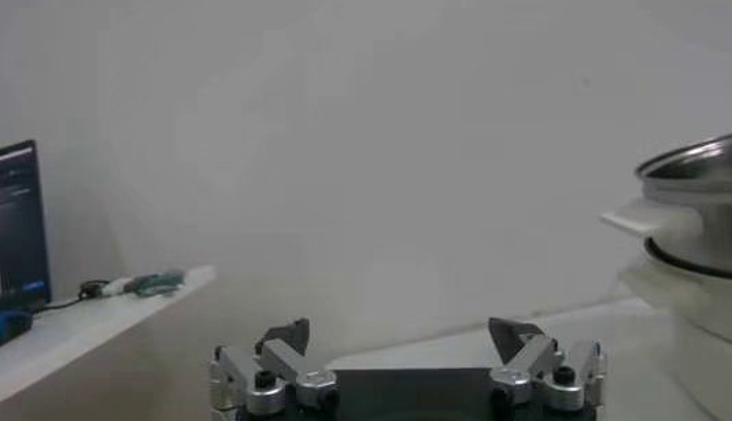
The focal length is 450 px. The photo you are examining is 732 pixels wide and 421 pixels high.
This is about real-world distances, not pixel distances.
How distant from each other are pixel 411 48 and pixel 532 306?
1.374 ft

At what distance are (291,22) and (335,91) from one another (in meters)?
0.118

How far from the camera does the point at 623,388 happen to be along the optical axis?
44.4 cm

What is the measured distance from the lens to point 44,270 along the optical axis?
2.116ft

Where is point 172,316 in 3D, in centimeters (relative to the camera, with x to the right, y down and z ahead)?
(-32.9, 17.9, 76.5)

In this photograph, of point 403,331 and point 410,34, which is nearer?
point 410,34

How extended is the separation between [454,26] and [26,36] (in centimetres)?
67.1

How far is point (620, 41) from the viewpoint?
609 mm

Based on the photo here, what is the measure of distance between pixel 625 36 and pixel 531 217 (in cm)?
27.2

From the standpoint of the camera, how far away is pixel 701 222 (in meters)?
0.322

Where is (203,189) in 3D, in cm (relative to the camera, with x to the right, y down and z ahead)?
(-25.8, -3.2, 72.3)

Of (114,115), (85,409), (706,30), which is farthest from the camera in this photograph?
(85,409)

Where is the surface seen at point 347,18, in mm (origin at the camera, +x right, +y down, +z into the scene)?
(-26, -275, 657)

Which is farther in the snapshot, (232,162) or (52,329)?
(232,162)

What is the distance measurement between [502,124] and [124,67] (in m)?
0.586

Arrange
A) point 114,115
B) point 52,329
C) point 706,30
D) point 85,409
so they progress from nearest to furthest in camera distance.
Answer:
point 52,329
point 706,30
point 114,115
point 85,409

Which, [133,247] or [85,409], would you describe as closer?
[133,247]

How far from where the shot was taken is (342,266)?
709mm

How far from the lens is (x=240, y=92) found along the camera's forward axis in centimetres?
69.3

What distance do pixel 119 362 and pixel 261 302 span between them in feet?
0.972

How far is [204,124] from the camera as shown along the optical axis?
27.86 inches

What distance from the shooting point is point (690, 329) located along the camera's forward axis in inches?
14.37

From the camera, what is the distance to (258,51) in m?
0.682
